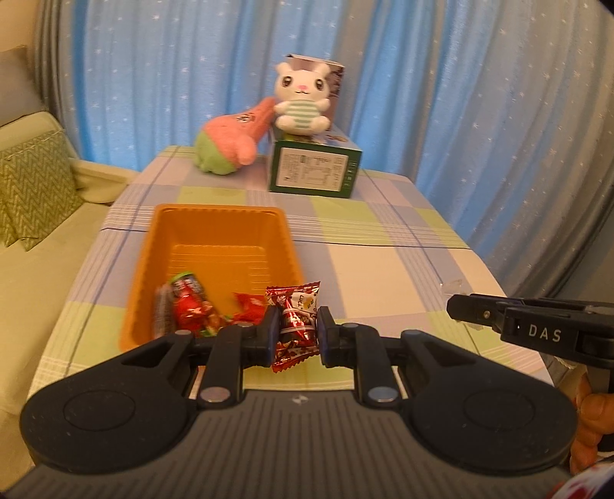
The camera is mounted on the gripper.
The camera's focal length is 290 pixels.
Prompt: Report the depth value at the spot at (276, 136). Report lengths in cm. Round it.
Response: 60 centimeters

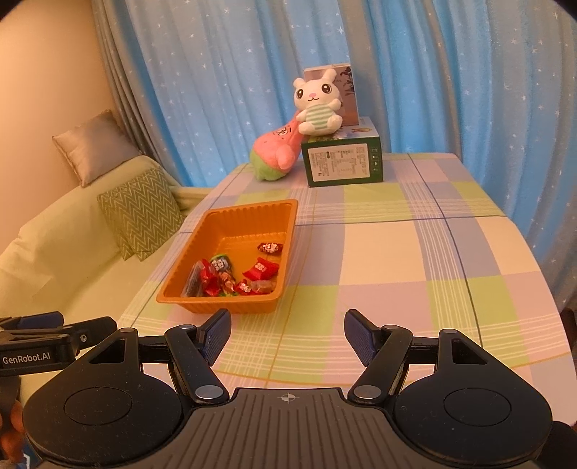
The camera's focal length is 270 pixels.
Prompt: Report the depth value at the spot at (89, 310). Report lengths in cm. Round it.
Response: 101 centimeters

